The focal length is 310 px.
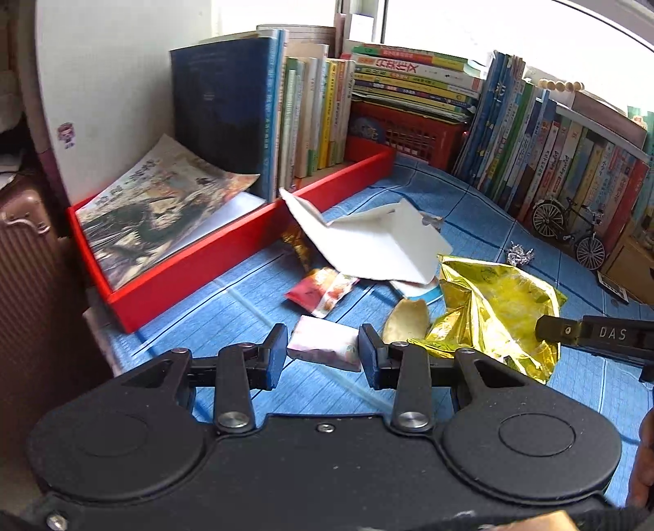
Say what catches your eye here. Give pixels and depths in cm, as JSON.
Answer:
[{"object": "folded white paper", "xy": [376, 242], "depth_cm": 38.7}, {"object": "red snack packet", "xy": [323, 290], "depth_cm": 30.5}, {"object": "pale peel", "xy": [407, 320], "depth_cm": 28.8}, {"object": "pink-and-white wrapper", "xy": [325, 341], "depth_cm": 13.8}, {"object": "dark gold wrapper", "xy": [296, 244], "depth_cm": 33.5}]

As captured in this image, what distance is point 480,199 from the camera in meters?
0.489

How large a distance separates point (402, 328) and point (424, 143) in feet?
1.206

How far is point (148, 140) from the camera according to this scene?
1.357 ft

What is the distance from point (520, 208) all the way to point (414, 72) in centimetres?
31.7

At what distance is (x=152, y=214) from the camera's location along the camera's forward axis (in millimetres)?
324

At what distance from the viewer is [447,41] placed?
59.2cm

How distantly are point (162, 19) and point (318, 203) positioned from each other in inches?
15.57

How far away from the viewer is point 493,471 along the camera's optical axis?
4.0 cm

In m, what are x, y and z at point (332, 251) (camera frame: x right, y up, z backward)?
(0.007, 0.006, -0.321)

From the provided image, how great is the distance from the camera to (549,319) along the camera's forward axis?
0.183 metres

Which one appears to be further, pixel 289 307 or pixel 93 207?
pixel 93 207

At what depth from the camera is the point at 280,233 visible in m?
0.377

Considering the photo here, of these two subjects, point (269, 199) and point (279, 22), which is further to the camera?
point (279, 22)

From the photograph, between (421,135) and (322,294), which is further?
(421,135)

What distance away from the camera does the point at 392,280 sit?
33.6 cm

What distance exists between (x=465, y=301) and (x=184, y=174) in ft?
1.256

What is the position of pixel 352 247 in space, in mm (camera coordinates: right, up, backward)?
(32, 12, -367)
